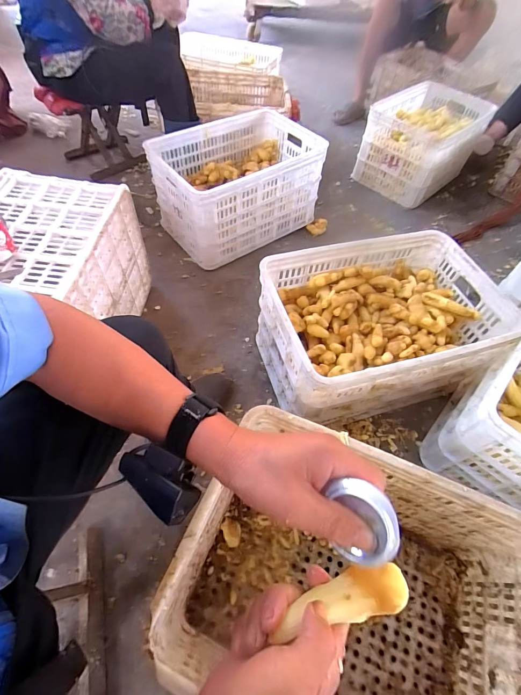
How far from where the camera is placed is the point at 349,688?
0.566 meters

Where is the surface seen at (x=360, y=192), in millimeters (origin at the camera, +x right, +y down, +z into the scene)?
(448, -693, 1465)

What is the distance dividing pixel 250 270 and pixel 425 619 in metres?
1.004

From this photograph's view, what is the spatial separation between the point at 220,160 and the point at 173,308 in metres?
0.643

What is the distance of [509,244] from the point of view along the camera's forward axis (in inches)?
52.65

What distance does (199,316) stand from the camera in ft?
3.356

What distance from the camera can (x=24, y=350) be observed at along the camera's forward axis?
0.259 metres

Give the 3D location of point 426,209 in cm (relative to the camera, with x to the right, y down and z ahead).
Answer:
(73.0, -60.7, 144.3)

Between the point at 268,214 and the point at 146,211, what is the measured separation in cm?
51.9

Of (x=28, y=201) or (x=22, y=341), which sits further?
(x=28, y=201)

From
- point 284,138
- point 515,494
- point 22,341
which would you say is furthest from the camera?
point 284,138

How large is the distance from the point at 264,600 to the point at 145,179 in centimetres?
160.8

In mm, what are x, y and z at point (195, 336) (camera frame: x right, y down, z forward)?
(-194, -33, 984)

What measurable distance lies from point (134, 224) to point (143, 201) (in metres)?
0.546

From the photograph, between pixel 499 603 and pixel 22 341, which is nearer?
pixel 22 341

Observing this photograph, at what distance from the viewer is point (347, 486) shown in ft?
0.800

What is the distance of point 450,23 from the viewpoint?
1700 millimetres

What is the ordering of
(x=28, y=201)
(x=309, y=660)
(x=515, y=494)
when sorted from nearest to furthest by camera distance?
(x=309, y=660) < (x=515, y=494) < (x=28, y=201)

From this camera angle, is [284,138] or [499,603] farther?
[284,138]

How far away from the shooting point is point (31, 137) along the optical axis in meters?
1.541

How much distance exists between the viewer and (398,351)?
2.395 ft

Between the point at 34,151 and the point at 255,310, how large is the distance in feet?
4.559

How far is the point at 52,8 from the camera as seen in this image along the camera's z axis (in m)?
0.982
